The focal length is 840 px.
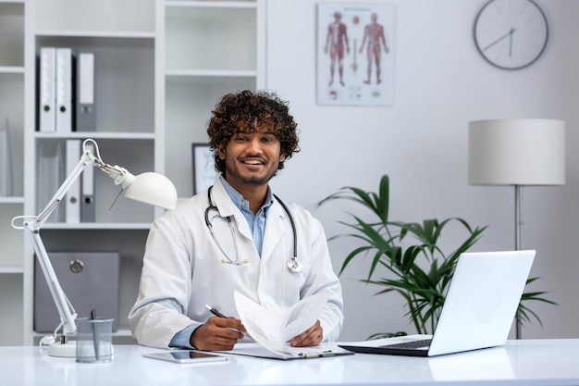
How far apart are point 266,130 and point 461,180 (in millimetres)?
1610

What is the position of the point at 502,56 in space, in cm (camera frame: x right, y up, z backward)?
(97, 62, -385)

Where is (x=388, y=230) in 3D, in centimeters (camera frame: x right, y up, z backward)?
(45, -17, -381)

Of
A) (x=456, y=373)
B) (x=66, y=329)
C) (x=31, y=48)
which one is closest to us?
(x=456, y=373)

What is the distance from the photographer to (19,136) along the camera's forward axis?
3688 millimetres

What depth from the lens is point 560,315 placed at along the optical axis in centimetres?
387

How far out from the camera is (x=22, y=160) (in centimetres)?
368

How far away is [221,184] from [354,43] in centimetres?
151

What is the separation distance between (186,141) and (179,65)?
34 cm

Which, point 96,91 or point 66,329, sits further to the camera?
point 96,91

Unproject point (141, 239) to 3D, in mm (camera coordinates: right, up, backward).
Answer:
(-653, -205, -3738)

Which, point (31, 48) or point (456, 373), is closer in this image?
point (456, 373)

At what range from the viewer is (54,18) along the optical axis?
12.2 feet

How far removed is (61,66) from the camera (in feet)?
11.2

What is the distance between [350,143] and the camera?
3.75m

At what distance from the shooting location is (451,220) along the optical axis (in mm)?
3834

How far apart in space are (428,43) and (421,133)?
0.41 meters

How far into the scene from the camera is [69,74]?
3420mm

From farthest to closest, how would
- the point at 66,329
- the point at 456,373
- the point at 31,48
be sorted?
the point at 31,48 > the point at 66,329 > the point at 456,373

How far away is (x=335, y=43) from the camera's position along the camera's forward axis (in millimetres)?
3729

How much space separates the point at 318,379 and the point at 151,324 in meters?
0.68

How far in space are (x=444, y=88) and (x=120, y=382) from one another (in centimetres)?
261
